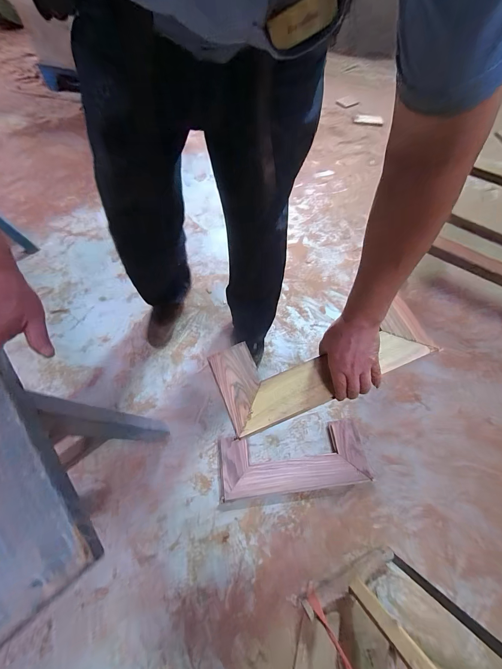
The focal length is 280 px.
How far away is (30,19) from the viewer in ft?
5.265

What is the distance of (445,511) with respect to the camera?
0.739 meters

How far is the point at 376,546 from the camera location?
2.217 ft

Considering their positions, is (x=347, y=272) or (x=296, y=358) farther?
(x=347, y=272)

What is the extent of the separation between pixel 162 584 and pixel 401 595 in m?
0.565

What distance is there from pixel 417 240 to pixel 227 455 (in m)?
0.670

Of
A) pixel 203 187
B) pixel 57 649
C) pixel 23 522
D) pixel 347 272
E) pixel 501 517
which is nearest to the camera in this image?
pixel 23 522

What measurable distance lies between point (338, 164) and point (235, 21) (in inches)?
61.11

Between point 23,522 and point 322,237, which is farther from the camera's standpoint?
point 322,237

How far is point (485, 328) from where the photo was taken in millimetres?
1014

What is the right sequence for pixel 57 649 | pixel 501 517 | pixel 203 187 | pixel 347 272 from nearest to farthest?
pixel 57 649 → pixel 501 517 → pixel 347 272 → pixel 203 187

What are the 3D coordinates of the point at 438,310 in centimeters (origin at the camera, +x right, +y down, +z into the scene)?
(74.4, -9.4, 109.4)

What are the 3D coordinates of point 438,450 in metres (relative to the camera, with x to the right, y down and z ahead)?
(0.555, 0.344, 0.816)

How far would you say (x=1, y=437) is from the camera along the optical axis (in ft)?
1.025

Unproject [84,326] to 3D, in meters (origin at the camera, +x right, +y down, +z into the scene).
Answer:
(-0.586, -0.027, 0.970)

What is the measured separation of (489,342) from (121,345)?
129.3 centimetres

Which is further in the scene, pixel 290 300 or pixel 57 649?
pixel 290 300

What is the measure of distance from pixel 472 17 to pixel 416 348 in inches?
16.80

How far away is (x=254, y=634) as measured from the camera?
60.5cm

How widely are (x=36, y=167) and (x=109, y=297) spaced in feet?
3.613

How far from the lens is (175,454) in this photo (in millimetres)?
776

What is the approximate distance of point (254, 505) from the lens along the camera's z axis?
72.1 cm

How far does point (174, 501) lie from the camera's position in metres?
0.714
